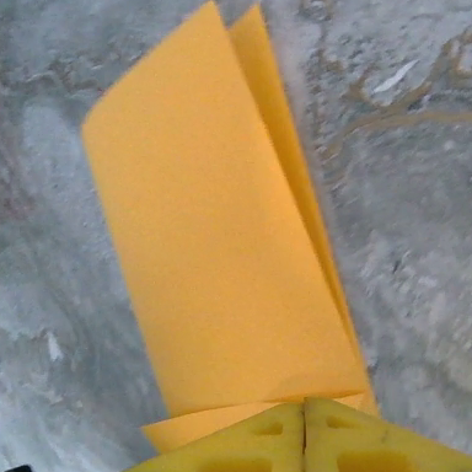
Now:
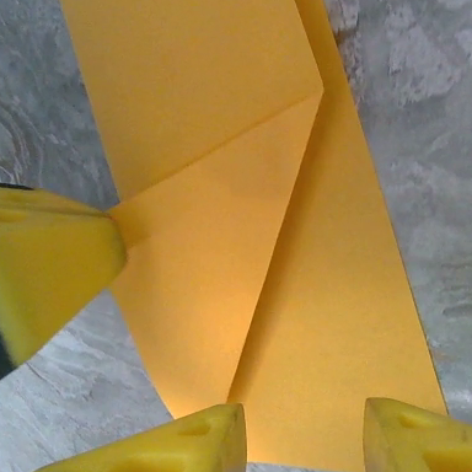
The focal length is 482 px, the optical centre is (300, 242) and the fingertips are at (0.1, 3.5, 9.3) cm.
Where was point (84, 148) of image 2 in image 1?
[135, 363]
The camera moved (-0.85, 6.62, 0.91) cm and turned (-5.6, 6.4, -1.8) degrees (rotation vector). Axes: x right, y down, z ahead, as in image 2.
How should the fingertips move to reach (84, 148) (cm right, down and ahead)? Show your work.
Match in image 1: (135, 363)
Lens distortion: small
Corrected for the turn = (135, 363) rotated by (5.6, -6.4, 1.8) degrees = (73, 312)
Disparity in y = 312 − 148 = 164 px
Pixels from centre = 312 − 242 = 70 px
Depth = (focal length × move down − pixels from centre × move ahead) / disparity = (482 × 6.62 − 70 × 0.91) / 164 = (3190.84 − 63.7) / 164 = 3127.14 / 164 = 19.1 cm
Right of the camera = (x − centre x) × depth / focal length = (84 − 300) × 19.1 / 482 = -8.6 cm
Down from the camera = (y − centre y) × depth / focal length = (148 − 242) × 19.1 / 482 = -3.7 cm
Offset = (right, down, depth) − fingertips = (-8.6, -3.7, 19.1) − (0.1, 3.5, 9.3) = (-8.7, -7.2, 9.8) cm
Between the fingers? no
